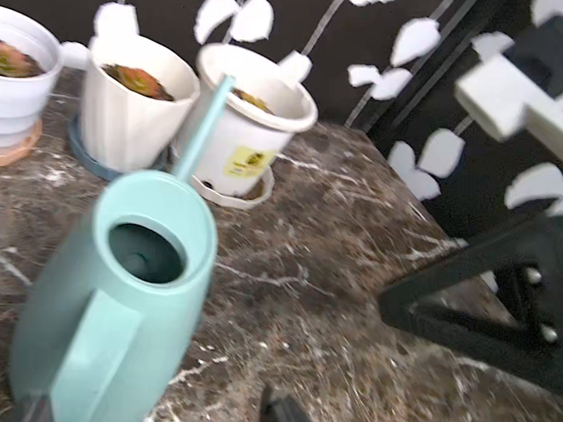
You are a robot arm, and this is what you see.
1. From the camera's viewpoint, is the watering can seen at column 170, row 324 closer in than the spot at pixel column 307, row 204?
Yes.
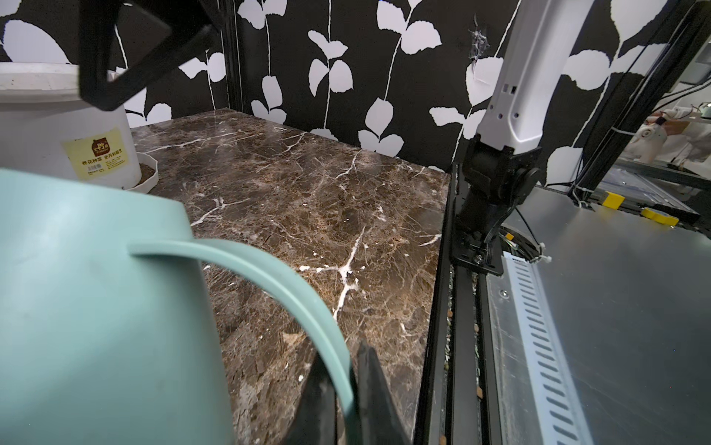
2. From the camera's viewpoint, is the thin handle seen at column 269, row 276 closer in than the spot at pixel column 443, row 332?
Yes.
